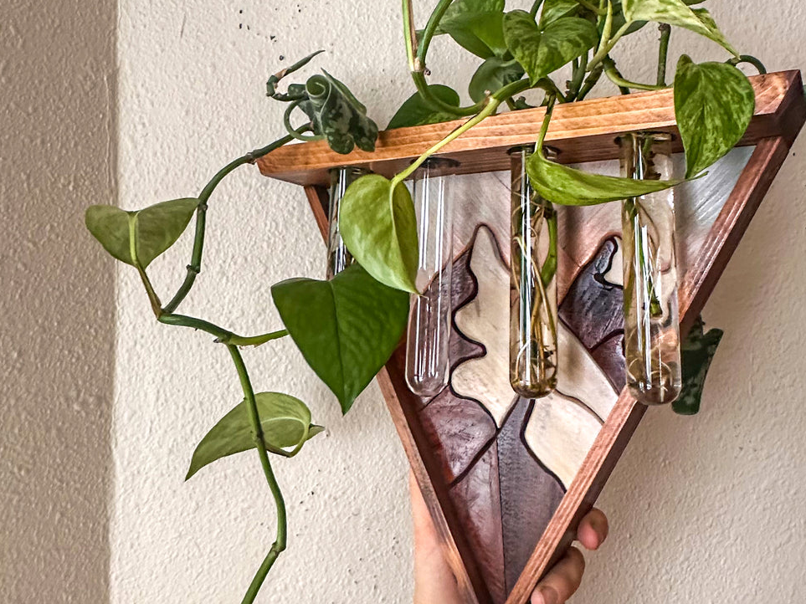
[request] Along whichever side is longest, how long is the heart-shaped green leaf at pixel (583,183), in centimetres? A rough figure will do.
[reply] 6 cm.
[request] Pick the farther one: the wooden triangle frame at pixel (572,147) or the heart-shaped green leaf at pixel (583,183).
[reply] The wooden triangle frame.
